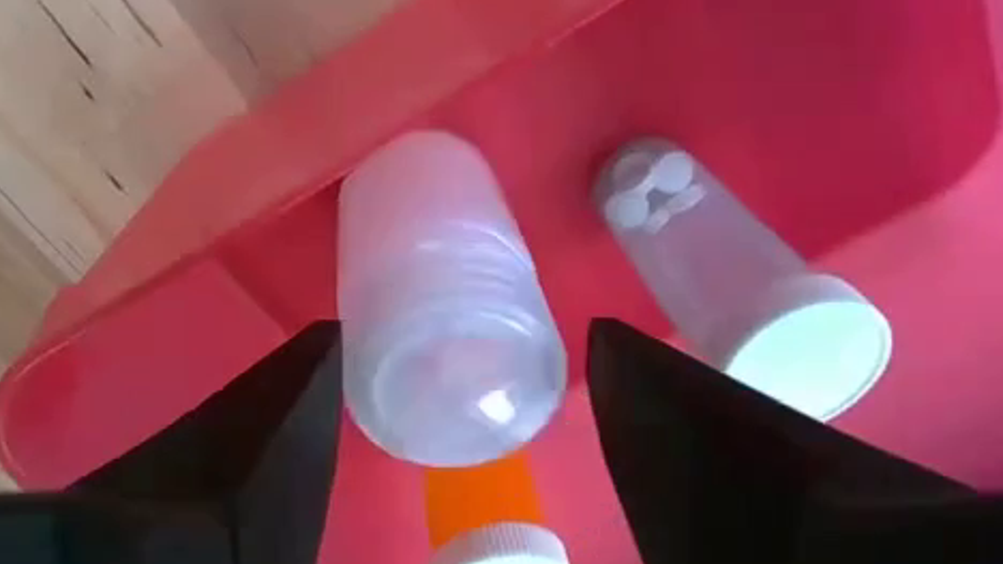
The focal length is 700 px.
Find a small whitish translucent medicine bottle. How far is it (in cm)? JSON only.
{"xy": [453, 354], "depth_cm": 9.2}
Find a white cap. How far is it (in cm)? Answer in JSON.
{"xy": [802, 348], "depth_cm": 10.4}
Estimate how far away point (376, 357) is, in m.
0.092
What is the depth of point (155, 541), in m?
0.045
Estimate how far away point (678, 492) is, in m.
0.077
